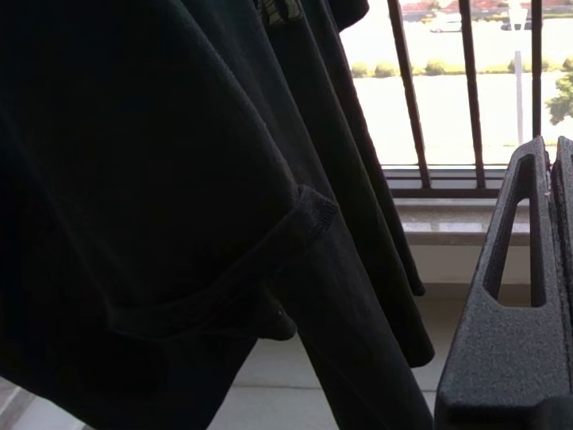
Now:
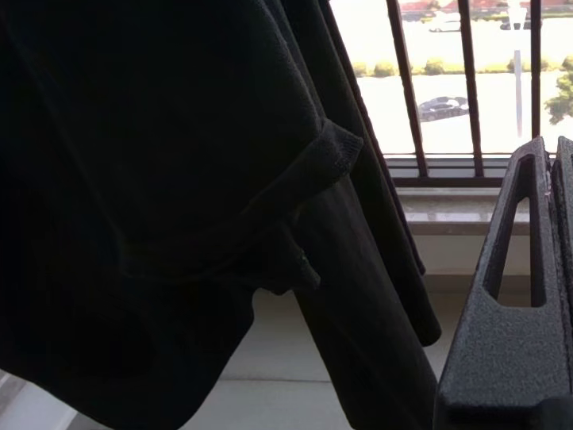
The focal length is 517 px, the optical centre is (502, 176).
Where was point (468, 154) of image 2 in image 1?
[470, 165]
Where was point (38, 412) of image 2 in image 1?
[47, 426]
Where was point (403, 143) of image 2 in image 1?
[404, 153]
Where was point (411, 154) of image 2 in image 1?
[413, 165]
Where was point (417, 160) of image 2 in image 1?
[419, 171]
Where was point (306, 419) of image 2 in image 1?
[311, 426]
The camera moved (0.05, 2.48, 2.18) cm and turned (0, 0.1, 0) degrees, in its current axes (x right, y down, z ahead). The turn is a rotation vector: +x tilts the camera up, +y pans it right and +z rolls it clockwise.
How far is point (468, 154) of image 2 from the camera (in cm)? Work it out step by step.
Same point in image 1: (470, 165)
Lens distortion: small
Corrected for the turn = (470, 165) rotated by (0, -0.1, 0) degrees = (469, 165)
Parallax in y = 165 − 154 = 11 px
Pixels from centre = 165 − 176 = -11 px
Depth = (focal length × move down − pixels from centre × move ahead) ÷ parallax = (517 × 2.48 − (-11) × 2.18) ÷ 11 = (1282.16 − (-23.98)) ÷ 11 = 1306.14 ÷ 11 = 118.7 cm
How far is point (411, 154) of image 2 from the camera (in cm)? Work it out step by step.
Same point in image 1: (413, 165)
Lens distortion: small
Corrected for the turn = (413, 165) rotated by (0, -0.1, 0) degrees = (412, 165)
Parallax in y = 165 − 154 = 11 px
Pixels from centre = 165 − 176 = -11 px
Depth = (focal length × move down − pixels from centre × move ahead) ÷ parallax = (517 × 2.48 − (-11) × 2.18) ÷ 11 = (1282.16 − (-23.98)) ÷ 11 = 1306.14 ÷ 11 = 118.7 cm
